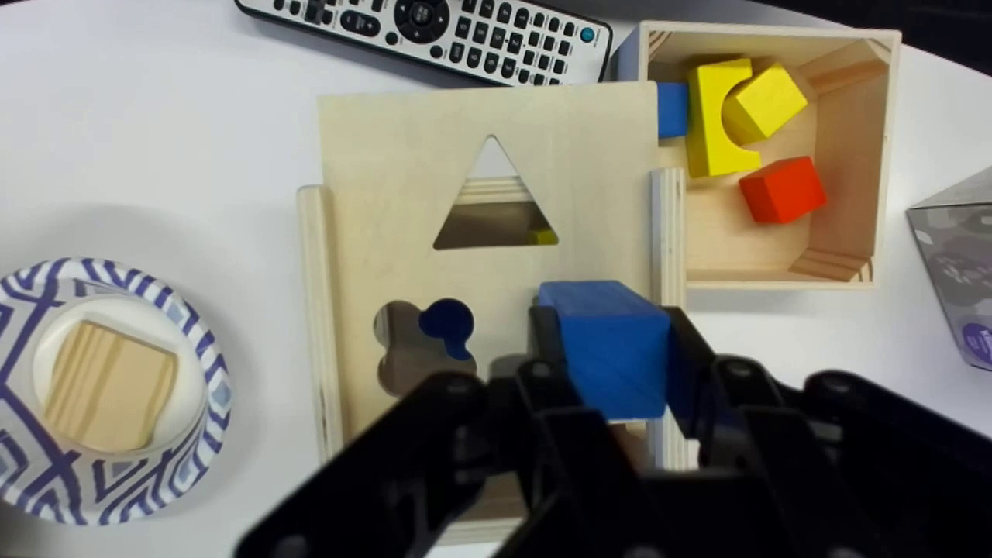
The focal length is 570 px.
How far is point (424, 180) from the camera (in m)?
0.212
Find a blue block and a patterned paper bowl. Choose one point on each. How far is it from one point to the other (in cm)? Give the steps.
Blue block: pixel (673, 91), depth: about 31.6 cm
Patterned paper bowl: pixel (77, 485), depth: about 32.9 cm
Offset across the image: about 40.7 cm
Depth offset = 32.9 - 31.6 = 1.3 cm
Distance = sqrt(offset across the image^2 + depth offset^2) = sqrt(40.7^2 + 1.3^2) = 40.7 cm
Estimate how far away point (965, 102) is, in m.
0.343
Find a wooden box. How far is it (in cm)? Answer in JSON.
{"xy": [814, 253], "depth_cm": 33.7}
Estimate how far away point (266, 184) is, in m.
0.333
